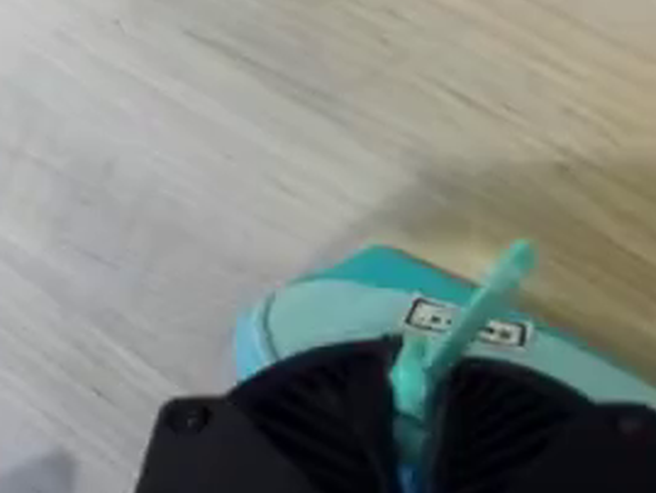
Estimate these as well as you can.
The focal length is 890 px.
between the spot at (132, 291) and the spot at (330, 377) which is further from camera
=> The spot at (132, 291)
What's the range from the camera to the spot at (423, 157)?
=> Approximately 282 mm
From where this photo was taken, how far away is the spot at (140, 203)?
=> Approximately 302 mm
500 mm: is the spot at (262, 164) farther than that from the camera?
=> No
